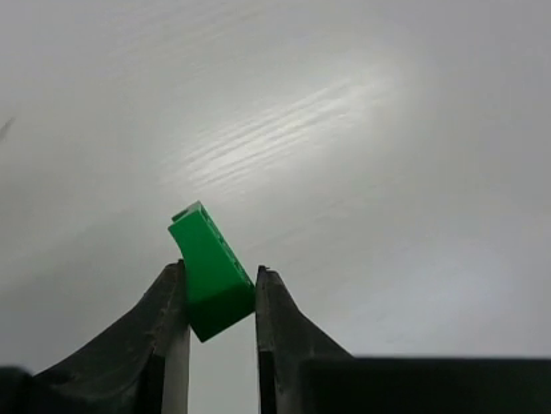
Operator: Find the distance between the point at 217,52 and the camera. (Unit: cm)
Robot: Measured from the camera, the point at 217,52 is 26.3 centimeters away.
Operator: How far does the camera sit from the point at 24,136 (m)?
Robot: Relative to the camera, the point at 24,136 sits at a depth of 0.238 meters.
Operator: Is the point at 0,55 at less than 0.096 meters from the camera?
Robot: no
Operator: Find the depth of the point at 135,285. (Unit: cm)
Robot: The point at 135,285 lies at roughly 25.5 centimeters from the camera.
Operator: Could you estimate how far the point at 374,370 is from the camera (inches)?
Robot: The point at 374,370 sits 1.4 inches from the camera.
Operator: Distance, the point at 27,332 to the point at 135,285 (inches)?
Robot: In the real scene, the point at 27,332 and the point at 135,285 are separated by 2.1 inches, point to point.
